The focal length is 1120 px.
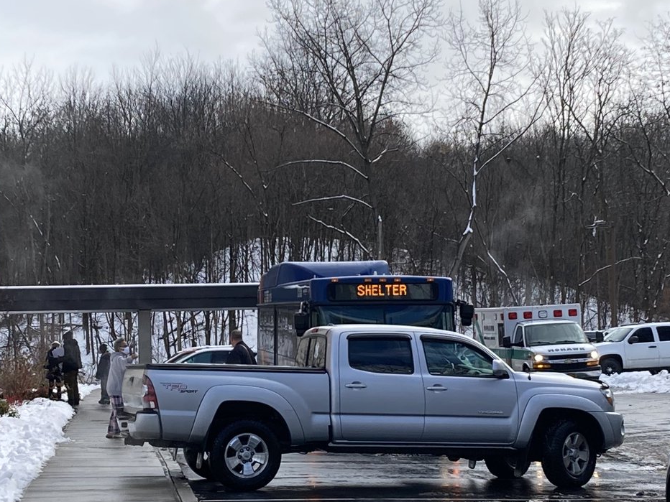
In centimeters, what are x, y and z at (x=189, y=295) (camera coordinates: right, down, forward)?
(-523, 160, 4021)

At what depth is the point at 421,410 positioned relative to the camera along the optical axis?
544 inches

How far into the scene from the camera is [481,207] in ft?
232

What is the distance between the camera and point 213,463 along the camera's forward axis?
1334cm

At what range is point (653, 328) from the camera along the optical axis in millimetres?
42521

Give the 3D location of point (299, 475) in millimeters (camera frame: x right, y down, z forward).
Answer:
(-489, 3093, 15365)

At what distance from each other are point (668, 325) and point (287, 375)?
104 feet

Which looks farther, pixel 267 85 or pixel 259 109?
pixel 259 109

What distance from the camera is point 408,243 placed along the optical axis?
231ft

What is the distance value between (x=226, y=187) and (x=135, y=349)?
512 inches

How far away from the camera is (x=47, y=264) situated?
247 ft

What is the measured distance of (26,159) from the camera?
75.2 m

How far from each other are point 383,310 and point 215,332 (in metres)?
51.2

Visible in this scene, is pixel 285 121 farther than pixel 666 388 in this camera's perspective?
Yes

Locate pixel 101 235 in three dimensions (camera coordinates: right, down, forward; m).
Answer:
(-15.39, -1.00, 73.51)

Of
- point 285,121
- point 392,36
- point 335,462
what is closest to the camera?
point 335,462

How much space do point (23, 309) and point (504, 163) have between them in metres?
39.1

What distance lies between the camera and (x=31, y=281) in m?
74.7

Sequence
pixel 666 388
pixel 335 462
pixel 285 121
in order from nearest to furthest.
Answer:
pixel 335 462 → pixel 666 388 → pixel 285 121

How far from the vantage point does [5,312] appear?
36137mm

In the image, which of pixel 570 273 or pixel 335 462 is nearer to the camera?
pixel 335 462

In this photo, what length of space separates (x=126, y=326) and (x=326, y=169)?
15.9 metres

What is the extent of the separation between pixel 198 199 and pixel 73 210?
8874 millimetres
